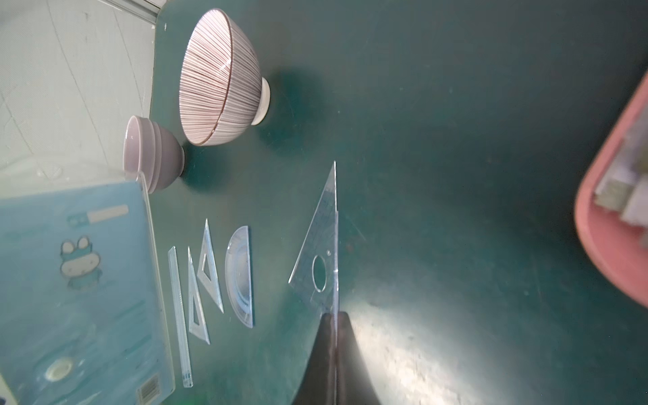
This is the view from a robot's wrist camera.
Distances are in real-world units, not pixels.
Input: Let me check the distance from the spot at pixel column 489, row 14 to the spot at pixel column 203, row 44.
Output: 25.5 centimeters
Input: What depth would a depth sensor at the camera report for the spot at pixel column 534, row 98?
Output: 11.3 centimeters
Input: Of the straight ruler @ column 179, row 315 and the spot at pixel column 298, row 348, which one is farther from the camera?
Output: the straight ruler @ column 179, row 315
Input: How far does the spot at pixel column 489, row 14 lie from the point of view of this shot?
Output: 12.6 centimeters
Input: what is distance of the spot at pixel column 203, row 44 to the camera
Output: 23.8 centimeters
